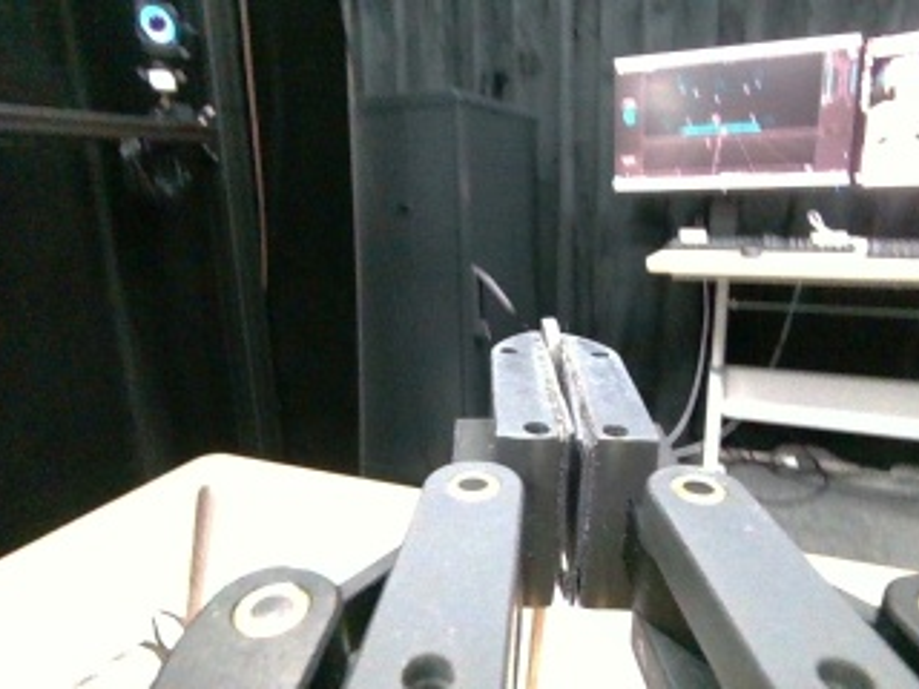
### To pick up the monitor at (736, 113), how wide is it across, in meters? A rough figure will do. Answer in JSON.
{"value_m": 0.35}

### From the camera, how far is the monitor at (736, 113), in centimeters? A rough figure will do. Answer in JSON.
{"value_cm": 161}

